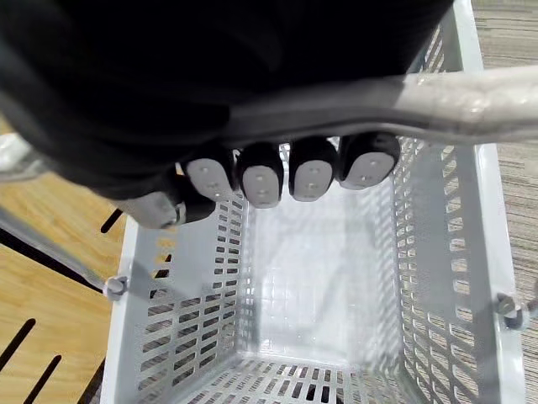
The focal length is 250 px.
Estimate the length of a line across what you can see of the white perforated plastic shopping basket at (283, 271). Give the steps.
True size ≈ 24.1 cm
Opposite edges: (119, 271), (512, 271)
Size in the image = 512 − 119 = 393 px
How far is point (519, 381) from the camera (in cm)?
11.7
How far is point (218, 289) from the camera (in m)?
0.31
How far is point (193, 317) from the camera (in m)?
0.27
